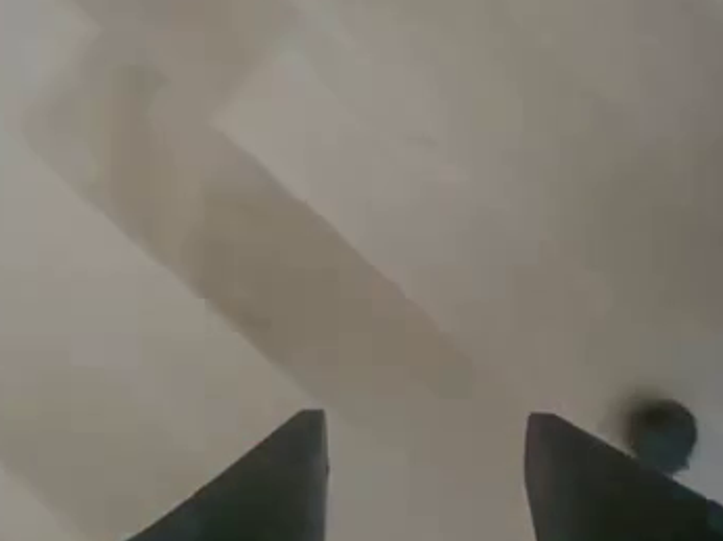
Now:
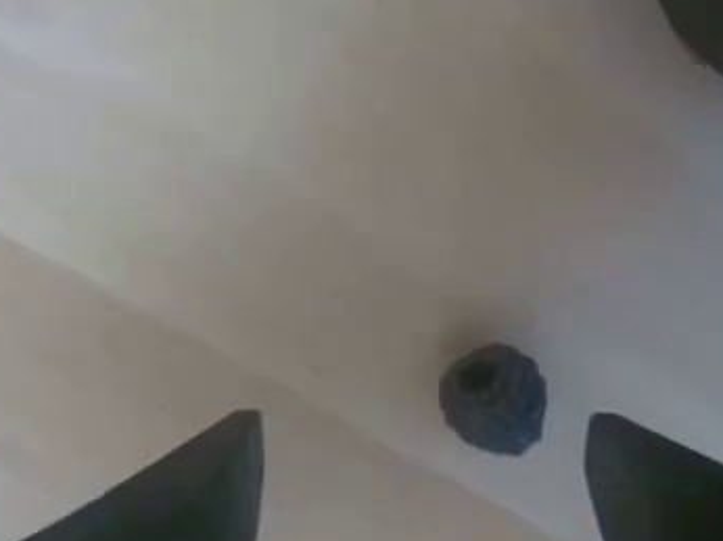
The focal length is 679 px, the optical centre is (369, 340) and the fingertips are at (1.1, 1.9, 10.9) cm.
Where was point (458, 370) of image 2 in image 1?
[643, 411]
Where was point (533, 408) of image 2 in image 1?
[687, 447]
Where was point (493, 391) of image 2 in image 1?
[664, 428]
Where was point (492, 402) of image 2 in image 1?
[662, 433]
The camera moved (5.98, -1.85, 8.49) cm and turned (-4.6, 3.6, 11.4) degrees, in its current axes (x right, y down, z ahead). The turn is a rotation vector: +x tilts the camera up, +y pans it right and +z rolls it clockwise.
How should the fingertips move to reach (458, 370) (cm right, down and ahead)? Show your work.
Match in image 1: (643, 411)
Lens distortion: small
Without the rotation = (643, 411) rotated by (4.6, -3.6, -11.4) degrees = (597, 306)
Parallax in x = 597 - 458 = 139 px
Pixels from centre = 597 - 369 = 228 px
Depth = (focal length * move right - pixels from centre * move ahead) / parallax = (679 * 5.98 - 228 * 8.49) / 139 = (4060.42 - 1935.72) / 139 = 2124.7 / 139 = 15.3 cm
Right of the camera = (x - centre x) * depth / focal length = (458 - 369) * 15.3 / 679 = 2.0 cm
Down from the camera = (y - centre y) * depth / focal length = (370 - 340) * 15.3 / 679 = 0.7 cm
From the fingertips = (right, down, depth) - fingertips = (2.0, 0.7, 15.3) - (1.1, 1.9, 10.9) = (0.9, -1.2, 4.4) cm
Between the fingers? no
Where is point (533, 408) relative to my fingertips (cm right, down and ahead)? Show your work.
Match in image 1: (687, 447)
Lens distortion: small
Without the rotation = (687, 447) rotated by (4.6, -3.6, -11.4) degrees = (644, 331)
Parallax in x = 644 - 533 = 111 px
Pixels from centre = 644 - 369 = 275 px
Depth = (focal length * move right - pixels from centre * move ahead) / parallax = (679 * 5.98 - 275 * 8.49) / 111 = (4060.42 - 2334.75) / 111 = 1725.67 / 111 = 15.5 cm
Right of the camera = (x - centre x) * depth / focal length = (533 - 369) * 15.5 / 679 = 3.7 cm
Down from the camera = (y - centre y) * depth / focal length = (408 - 340) * 15.5 / 679 = 1.6 cm
From the fingertips = (right, down, depth) - fingertips = (3.7, 1.6, 15.5) - (1.1, 1.9, 10.9) = (2.6, -0.3, 4.6) cm
Between the fingers? no
